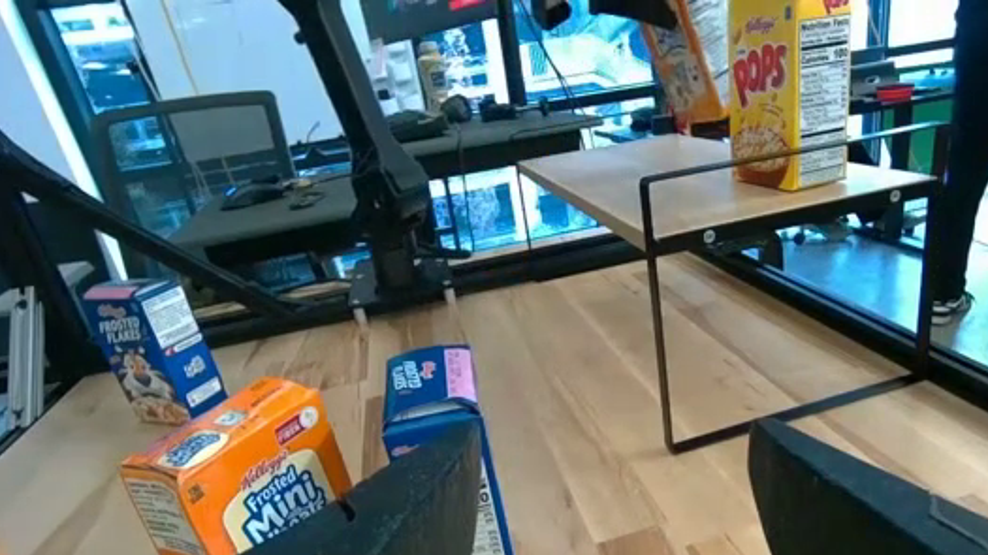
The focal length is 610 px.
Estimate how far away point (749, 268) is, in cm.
68.5
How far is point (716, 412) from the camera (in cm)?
44.7
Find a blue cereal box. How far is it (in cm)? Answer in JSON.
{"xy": [136, 309], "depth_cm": 48.7}
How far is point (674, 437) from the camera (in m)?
0.43
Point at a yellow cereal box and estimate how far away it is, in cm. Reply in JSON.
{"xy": [789, 34], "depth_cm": 36.5}
